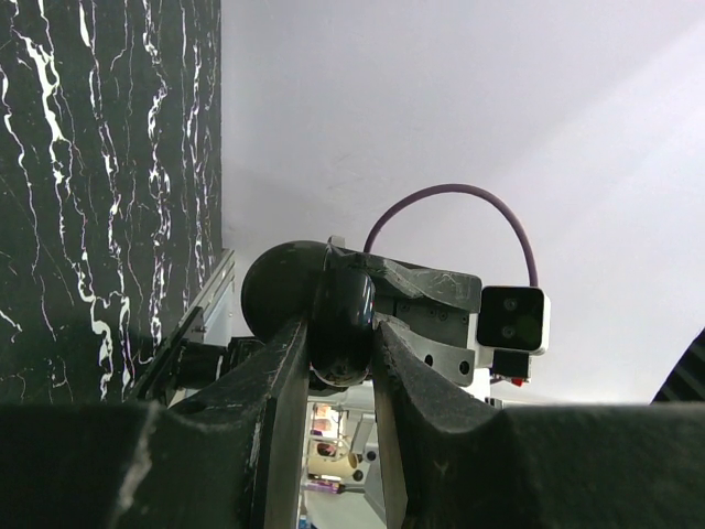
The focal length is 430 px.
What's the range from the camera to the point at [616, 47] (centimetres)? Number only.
62.8
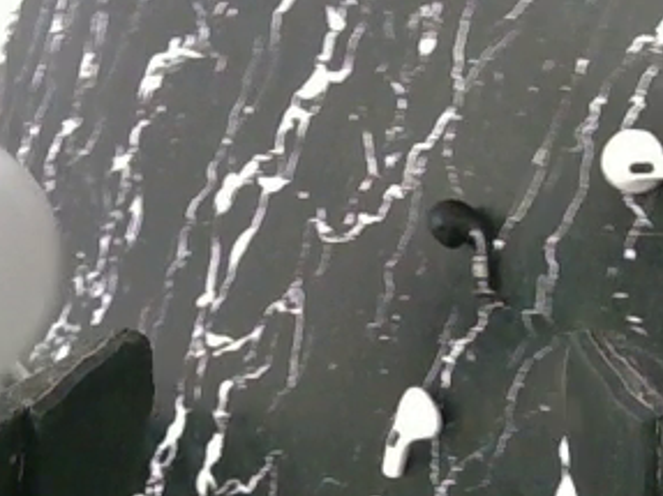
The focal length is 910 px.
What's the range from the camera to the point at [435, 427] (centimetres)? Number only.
28.4
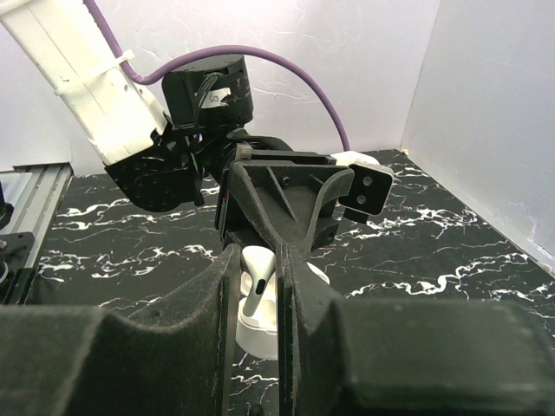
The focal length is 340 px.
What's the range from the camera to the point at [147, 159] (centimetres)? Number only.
29.3
